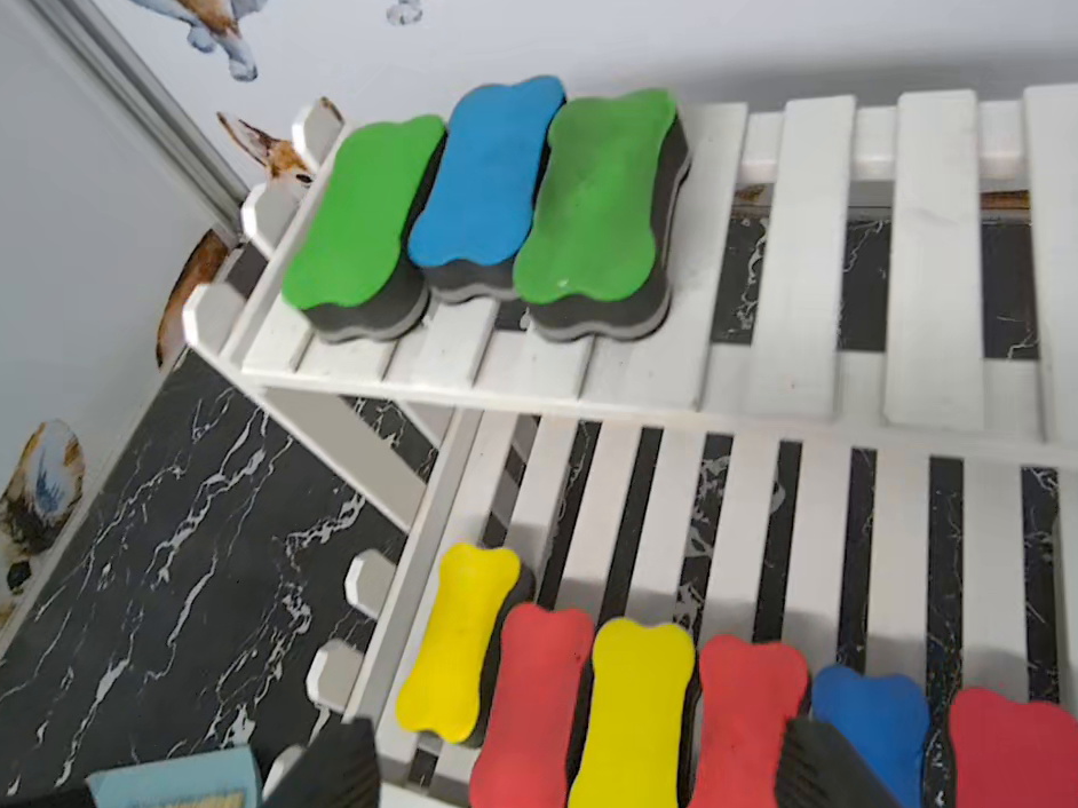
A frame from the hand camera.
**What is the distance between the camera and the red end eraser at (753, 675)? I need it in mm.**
267 millimetres

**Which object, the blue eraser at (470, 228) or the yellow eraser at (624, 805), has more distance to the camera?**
The yellow eraser

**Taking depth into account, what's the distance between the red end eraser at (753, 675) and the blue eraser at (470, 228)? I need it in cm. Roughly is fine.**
17 centimetres

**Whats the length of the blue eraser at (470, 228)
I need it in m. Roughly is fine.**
0.07 metres

